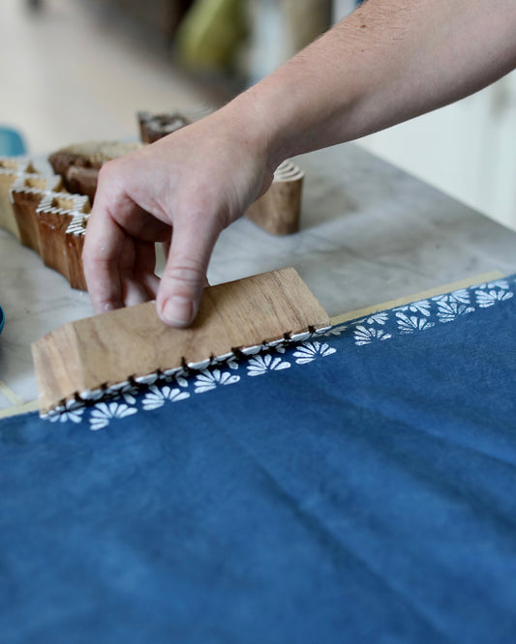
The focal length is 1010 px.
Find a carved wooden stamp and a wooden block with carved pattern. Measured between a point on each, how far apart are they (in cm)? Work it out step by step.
Carved wooden stamp: pixel (166, 347), depth ~ 55.8 cm
Wooden block with carved pattern: pixel (280, 202), depth ~ 73.6 cm
Difference in the image plane ~ 12.2 cm
Depth difference = 73.6 - 55.8 = 17.8 cm
Total distance = sqrt(difference in the image plane**2 + depth difference**2) = sqrt(12.2**2 + 17.8**2) = 21.6 cm
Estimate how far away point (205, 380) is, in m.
0.571
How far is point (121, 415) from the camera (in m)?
0.545
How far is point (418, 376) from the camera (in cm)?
57.3
